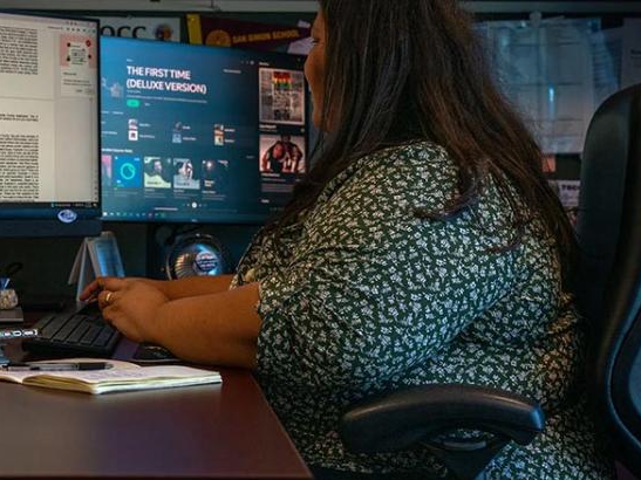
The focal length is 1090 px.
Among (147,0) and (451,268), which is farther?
(147,0)

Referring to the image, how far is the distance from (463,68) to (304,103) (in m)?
0.87

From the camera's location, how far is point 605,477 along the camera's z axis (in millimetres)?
1302

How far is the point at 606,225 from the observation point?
1326 millimetres

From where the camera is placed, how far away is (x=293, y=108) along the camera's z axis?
227 centimetres

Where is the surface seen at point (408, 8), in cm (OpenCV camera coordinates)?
(11, -30, 144)

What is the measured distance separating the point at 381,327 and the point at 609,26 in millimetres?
1523

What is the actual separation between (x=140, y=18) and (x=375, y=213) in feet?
4.26

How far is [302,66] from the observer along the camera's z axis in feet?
7.50

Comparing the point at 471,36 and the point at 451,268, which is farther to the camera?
the point at 471,36

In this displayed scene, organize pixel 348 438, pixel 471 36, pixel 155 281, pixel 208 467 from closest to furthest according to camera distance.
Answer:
pixel 208 467
pixel 348 438
pixel 471 36
pixel 155 281

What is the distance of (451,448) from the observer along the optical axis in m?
1.05

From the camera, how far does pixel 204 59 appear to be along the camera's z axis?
2.17 meters

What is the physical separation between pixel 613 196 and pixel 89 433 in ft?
2.26

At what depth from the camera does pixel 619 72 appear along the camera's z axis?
243 cm

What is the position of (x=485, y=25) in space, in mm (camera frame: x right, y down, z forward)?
(357, -468, 2402)

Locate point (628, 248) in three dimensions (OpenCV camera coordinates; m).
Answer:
(0.34, 0.01, 1.24)

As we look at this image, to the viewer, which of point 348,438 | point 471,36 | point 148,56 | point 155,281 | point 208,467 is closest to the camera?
point 208,467

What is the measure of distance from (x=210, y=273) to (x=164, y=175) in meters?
0.22

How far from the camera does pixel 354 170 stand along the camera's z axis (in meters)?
1.32

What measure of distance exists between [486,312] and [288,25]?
124 centimetres

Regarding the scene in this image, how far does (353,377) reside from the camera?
1165mm

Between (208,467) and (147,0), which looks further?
(147,0)
